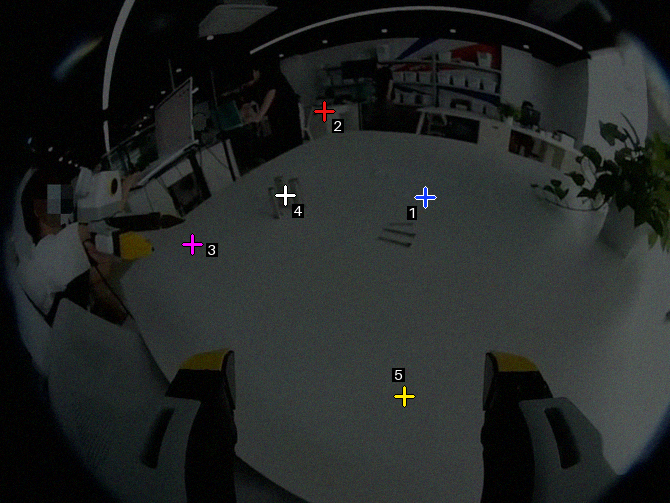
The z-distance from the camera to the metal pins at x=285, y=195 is 43.4 cm.
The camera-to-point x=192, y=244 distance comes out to 38.8 cm.
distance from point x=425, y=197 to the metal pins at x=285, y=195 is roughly 28.9 cm
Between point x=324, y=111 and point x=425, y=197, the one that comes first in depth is point x=425, y=197.
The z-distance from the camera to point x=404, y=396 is 16.7 cm.
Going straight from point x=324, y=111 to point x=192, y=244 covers 341.6 cm.
